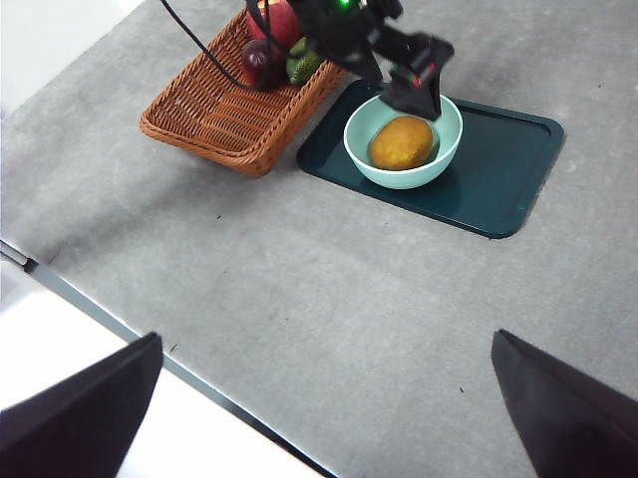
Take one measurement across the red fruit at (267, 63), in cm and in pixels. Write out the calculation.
Physical span ≈ 5.3 cm
Endpoints: (242, 63), (284, 63)
Span in the image = 284 − 242 = 42 px
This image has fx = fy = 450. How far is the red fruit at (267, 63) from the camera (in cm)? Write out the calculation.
Depth = focal length × physical span / span in the image = 450 × 5.3 / 42 = 56.8 cm
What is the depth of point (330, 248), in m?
0.47
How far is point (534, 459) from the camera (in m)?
0.10
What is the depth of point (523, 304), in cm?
39.5
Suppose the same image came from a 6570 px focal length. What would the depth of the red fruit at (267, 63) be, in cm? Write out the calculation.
Depth = focal length × physical span / span in the image = 6570 × 5.3 / 42 = 829.1 cm
